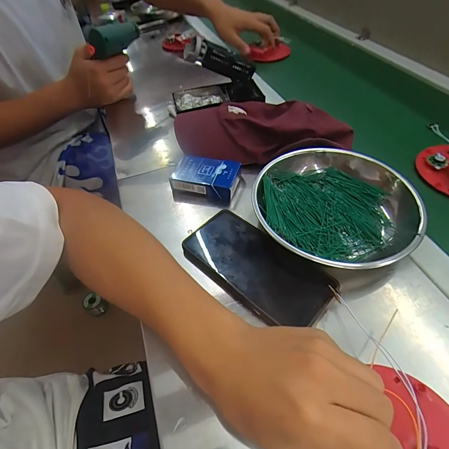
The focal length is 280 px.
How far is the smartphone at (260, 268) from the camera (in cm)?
30.3
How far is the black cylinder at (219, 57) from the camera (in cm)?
48.2
